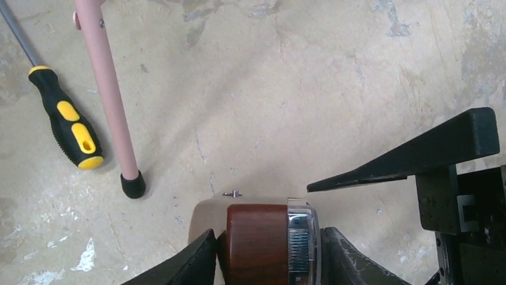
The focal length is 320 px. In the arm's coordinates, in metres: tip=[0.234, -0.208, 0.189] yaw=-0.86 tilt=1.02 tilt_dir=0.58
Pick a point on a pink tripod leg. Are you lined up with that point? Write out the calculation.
Pink tripod leg: pixel (89, 18)
Where the gripper would land, going straight down: (274, 233)
Offset right in the image ≈ -0.105 m
Offset up in the image ≈ 0.123 m
Image right, in the arm's axes = (cos(yaw), sin(yaw)) = (cos(-0.86), sin(-0.86)) = (0.652, -0.758)
Image up, in the arm's axes = (-sin(yaw), cos(yaw)) = (0.758, 0.652)
Move = offset right · image right + offset up · image up = -0.105 · (0.652, -0.758) + 0.123 · (0.758, 0.652) = (0.025, 0.160) m
Goal = tip + move = (0.234, -0.208) + (0.025, 0.160) = (0.259, -0.048) m
Length of the move = √(0.025² + 0.160²) = 0.162 m
Lined up (within 0.02 m)? 0.162 ≥ 0.02, so no
